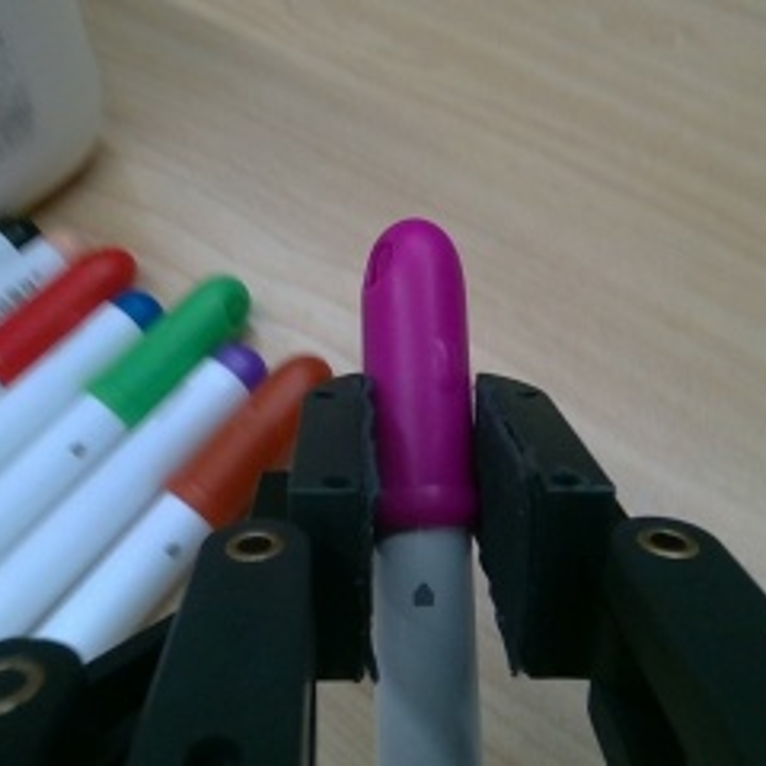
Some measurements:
The z-distance from the camera to the magenta-capped marker located at (413, 279) is 11 centimeters.
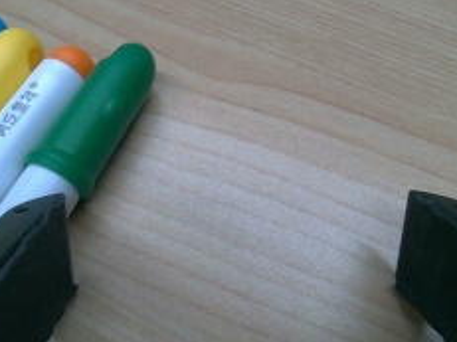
The z-distance from the camera to the green cap located at (76, 147) is 9 centimeters.
